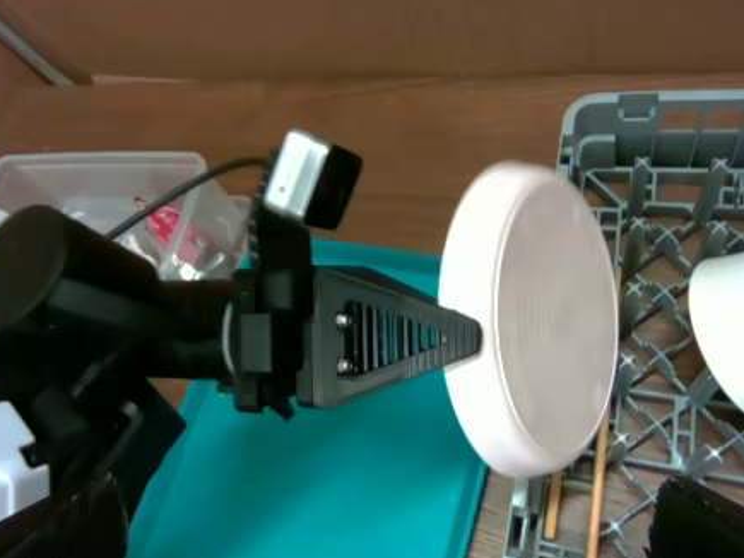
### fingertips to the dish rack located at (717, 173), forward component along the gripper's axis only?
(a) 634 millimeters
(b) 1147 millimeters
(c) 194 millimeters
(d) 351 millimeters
d

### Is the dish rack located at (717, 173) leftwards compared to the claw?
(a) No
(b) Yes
a

